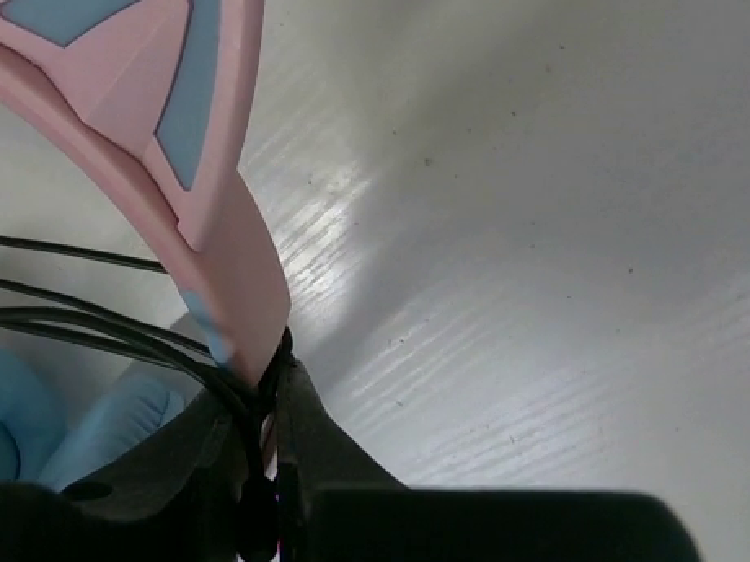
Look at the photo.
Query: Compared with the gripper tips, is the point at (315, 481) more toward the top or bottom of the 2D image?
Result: bottom
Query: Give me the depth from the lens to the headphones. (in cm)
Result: 8.3 centimetres
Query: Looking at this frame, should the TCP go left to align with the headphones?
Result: yes
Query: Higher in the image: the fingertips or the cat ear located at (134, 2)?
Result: the cat ear located at (134, 2)
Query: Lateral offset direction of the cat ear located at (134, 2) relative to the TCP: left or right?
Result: left
